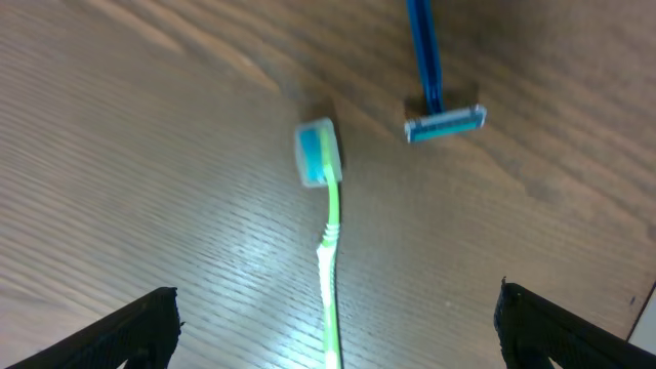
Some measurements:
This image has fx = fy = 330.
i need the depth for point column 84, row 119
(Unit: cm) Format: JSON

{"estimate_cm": 19.9}

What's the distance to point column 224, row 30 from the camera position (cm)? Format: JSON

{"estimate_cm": 19.2}

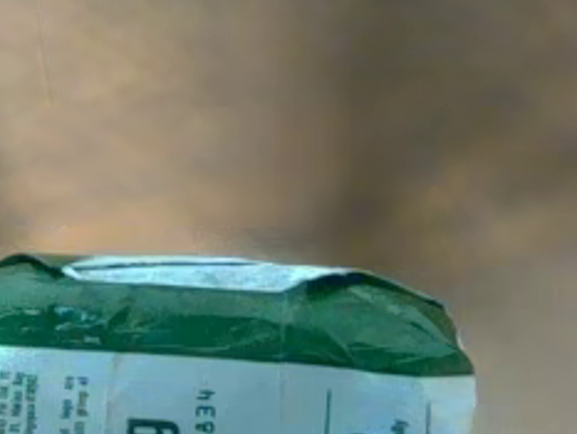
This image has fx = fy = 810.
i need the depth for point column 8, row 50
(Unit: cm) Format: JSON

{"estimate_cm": 26.2}

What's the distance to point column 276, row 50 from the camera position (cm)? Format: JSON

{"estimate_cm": 24.9}

